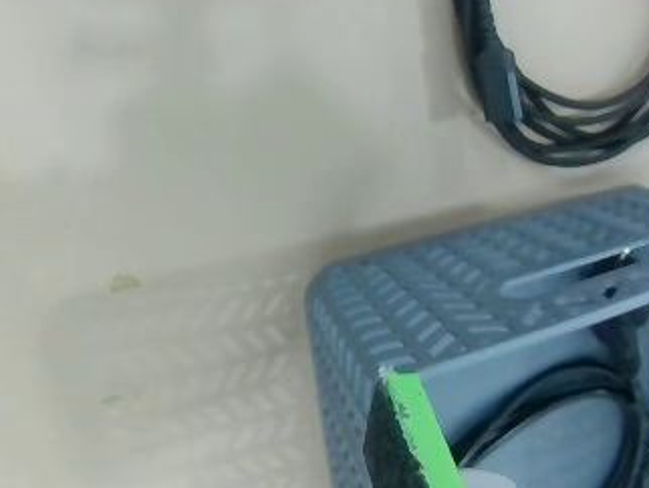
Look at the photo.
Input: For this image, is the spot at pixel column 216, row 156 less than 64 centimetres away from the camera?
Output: yes
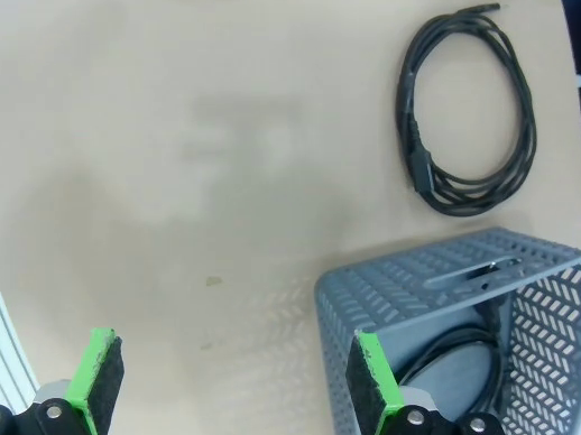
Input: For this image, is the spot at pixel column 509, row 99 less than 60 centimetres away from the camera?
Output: yes
